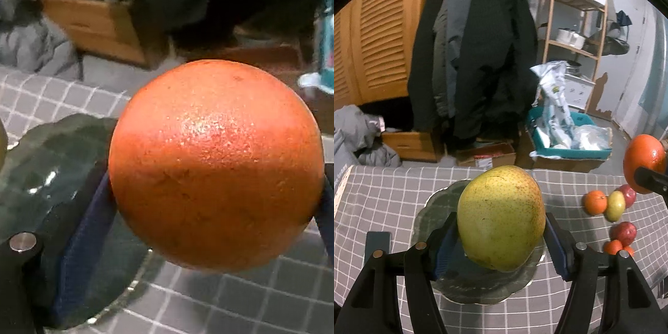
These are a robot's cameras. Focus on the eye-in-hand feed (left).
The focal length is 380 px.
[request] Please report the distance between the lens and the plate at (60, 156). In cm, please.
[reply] It's roughly 44.1 cm from the lens.
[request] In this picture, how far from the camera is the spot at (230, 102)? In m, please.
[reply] Approximately 0.092 m.
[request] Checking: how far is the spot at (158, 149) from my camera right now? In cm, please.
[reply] I'd estimate 9.4 cm.
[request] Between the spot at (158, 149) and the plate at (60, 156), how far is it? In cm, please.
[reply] About 36.9 cm apart.
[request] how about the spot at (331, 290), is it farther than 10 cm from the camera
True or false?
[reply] true
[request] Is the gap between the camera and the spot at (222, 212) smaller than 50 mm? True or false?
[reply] false
